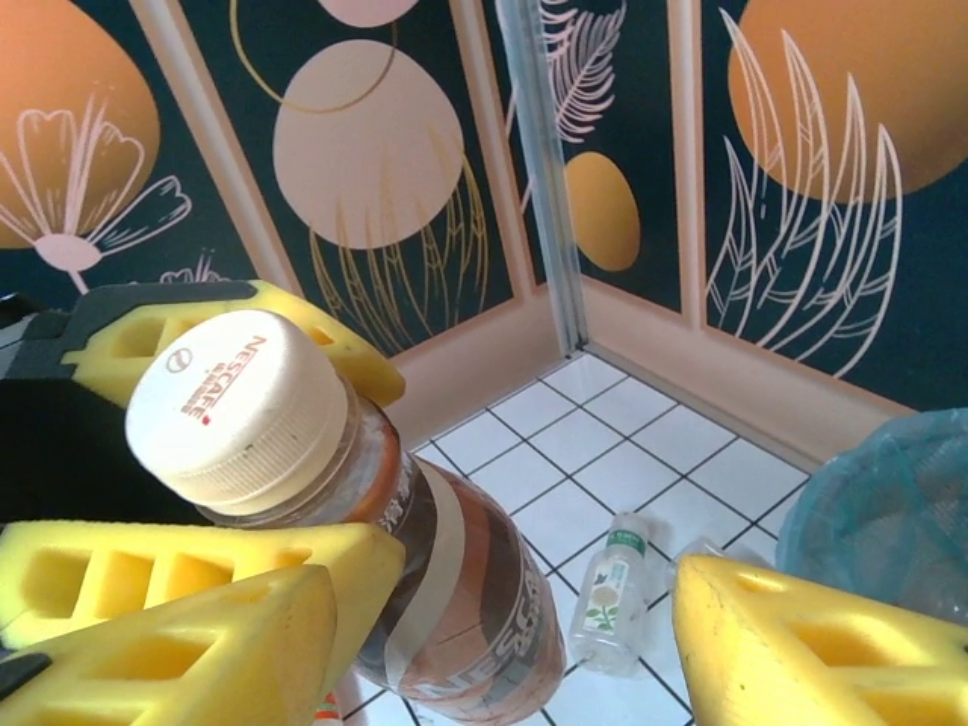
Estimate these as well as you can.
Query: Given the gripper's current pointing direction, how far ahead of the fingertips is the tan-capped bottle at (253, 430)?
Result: approximately 0.7 centimeters
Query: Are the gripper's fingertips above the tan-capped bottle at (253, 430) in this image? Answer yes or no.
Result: no
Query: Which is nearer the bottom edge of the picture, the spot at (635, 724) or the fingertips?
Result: the spot at (635, 724)
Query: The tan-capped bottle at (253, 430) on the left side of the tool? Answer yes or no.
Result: yes
